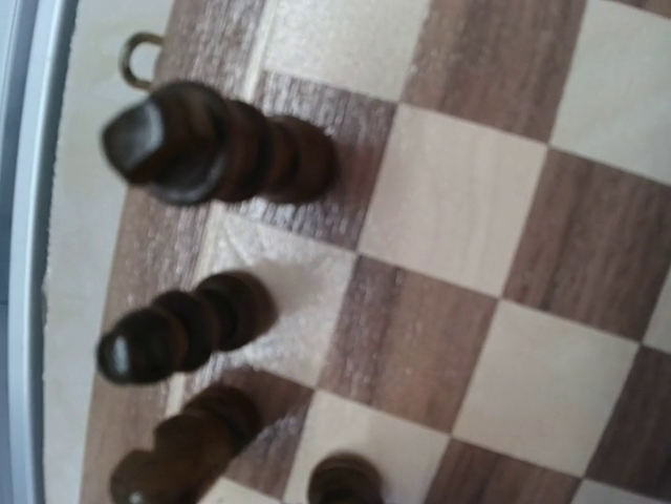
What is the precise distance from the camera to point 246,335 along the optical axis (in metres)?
0.11

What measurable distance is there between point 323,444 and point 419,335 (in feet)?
0.11

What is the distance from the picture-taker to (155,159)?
0.06 metres

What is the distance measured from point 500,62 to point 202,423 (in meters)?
0.09

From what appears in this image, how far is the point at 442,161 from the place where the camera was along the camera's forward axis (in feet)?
0.33

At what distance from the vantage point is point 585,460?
10.0 cm

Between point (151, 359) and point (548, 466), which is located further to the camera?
point (548, 466)

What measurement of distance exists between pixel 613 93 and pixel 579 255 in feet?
0.10

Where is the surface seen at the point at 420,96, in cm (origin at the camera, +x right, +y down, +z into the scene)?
(1.7, -3.0, 10.0)

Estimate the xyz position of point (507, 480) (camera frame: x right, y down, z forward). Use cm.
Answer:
(3.7, 4.8, 10.4)

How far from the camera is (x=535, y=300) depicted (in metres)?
0.10

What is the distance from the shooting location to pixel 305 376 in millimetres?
113

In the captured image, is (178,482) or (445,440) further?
(445,440)

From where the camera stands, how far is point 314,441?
0.374 feet

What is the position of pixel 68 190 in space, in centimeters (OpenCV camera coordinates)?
(-7.8, -1.8, 15.0)

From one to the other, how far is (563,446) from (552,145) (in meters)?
0.06

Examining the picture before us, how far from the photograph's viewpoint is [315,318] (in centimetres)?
11.1

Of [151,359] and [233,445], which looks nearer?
[151,359]

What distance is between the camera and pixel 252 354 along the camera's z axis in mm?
115

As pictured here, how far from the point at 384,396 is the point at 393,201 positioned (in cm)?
4.0

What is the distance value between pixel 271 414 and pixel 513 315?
0.184ft
